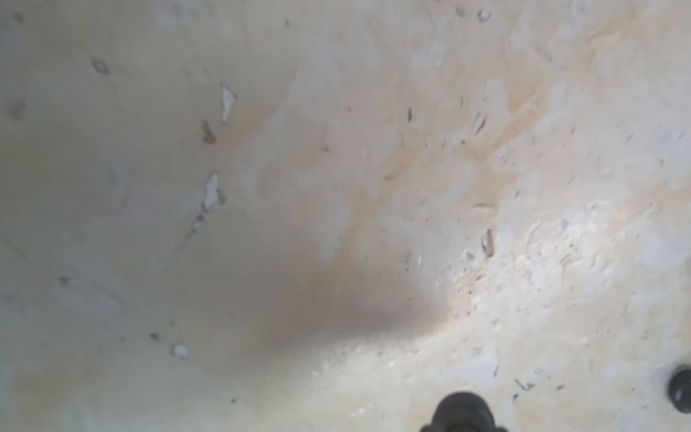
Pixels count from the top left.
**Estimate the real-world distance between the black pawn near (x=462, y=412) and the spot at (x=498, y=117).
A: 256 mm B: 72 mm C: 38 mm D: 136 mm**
B

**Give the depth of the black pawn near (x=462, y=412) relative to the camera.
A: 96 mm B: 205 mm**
A

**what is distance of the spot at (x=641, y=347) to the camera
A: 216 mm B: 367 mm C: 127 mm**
C

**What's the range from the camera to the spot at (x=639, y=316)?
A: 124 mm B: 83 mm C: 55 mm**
A

